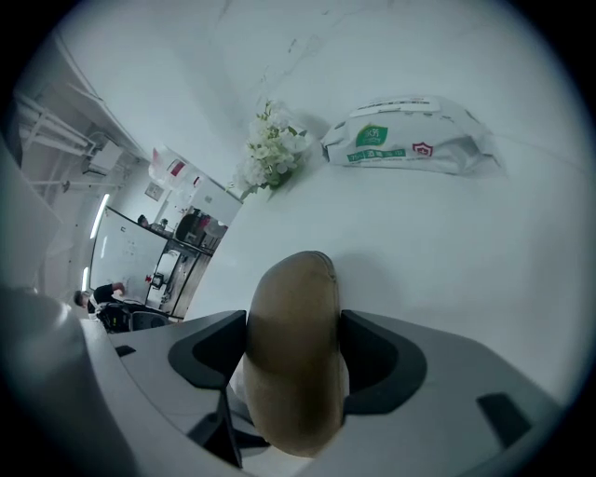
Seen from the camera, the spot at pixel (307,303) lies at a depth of 81 millimetres.
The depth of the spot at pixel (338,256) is 135 millimetres.
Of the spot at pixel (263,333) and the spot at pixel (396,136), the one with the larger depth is the spot at pixel (396,136).
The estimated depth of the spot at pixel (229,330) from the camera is 64 millimetres.
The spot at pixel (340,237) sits 143 millimetres from the camera.
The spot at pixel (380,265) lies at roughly 108 millimetres from the camera.
